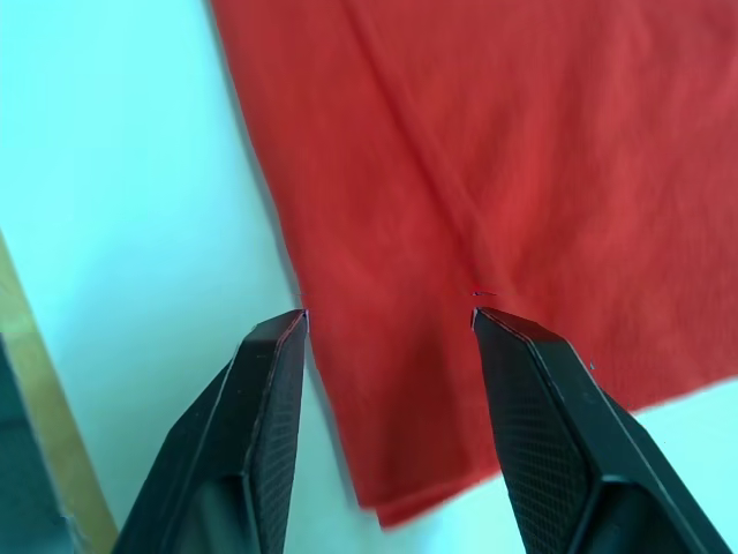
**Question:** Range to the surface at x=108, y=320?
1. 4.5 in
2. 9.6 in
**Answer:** 1.

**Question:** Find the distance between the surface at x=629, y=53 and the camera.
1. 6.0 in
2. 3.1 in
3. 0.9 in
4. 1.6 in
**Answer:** 1.

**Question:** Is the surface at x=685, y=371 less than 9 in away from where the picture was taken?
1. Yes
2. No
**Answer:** 1.

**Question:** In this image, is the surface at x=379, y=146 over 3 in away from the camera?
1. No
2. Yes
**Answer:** 2.

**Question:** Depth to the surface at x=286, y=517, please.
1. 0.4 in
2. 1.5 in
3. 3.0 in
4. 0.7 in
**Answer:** 3.

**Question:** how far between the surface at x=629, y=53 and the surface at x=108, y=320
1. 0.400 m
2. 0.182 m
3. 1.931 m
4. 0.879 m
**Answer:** 2.

